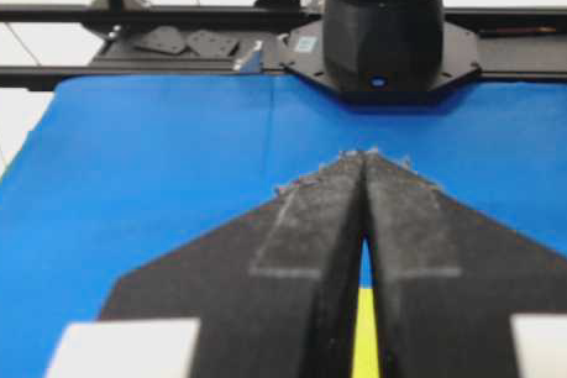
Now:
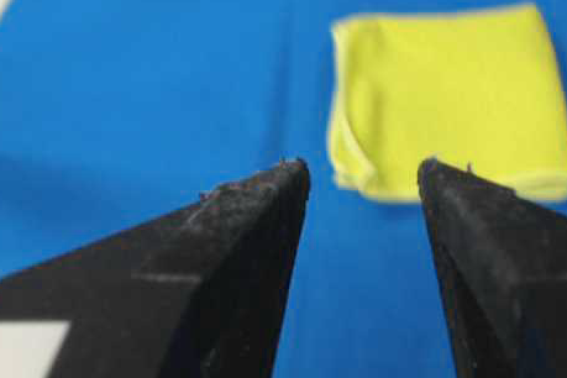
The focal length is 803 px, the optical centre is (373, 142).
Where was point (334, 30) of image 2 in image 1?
hidden
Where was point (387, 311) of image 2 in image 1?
out of view
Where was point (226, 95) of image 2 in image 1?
hidden
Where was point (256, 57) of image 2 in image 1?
hidden
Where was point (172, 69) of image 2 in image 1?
hidden
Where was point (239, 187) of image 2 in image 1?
on the gripper
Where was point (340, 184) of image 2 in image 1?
out of view
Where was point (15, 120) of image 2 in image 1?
out of view
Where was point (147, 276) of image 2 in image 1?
on the gripper
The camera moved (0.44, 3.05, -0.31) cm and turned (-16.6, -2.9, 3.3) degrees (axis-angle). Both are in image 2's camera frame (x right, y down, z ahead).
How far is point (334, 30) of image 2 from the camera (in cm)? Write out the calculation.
In image 1: hidden, so can't triangulate
Estimated depth ≈ 55.2 cm
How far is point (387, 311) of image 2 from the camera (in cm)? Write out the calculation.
In image 1: out of view, so can't triangulate
Estimated depth ≈ 41.4 cm
